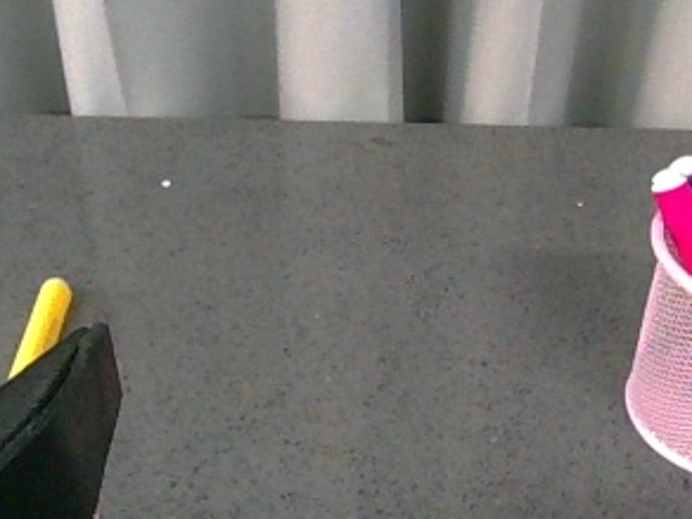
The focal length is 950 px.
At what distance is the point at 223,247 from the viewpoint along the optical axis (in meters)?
0.542

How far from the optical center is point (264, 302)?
50.3 cm

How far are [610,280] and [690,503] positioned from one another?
0.151 m

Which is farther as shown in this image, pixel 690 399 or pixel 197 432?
pixel 197 432

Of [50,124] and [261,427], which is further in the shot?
[50,124]

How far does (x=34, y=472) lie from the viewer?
85 millimetres

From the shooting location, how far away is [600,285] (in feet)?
1.683

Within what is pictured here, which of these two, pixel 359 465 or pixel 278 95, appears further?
pixel 278 95

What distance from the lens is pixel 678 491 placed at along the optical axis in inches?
15.77

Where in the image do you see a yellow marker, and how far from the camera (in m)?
[41, 325], 0.472 m

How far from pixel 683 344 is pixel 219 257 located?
26.1 centimetres

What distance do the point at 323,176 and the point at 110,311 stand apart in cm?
17.2

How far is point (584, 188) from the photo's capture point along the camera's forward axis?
23.39 inches

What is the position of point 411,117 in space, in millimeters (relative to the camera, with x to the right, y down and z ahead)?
(48, -104, 683)

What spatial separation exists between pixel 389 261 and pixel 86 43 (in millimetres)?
267

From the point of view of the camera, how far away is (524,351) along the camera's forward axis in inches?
18.55

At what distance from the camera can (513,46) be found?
0.623 meters

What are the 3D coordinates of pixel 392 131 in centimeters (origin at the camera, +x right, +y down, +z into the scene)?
(3.3, -9.0, 65.4)
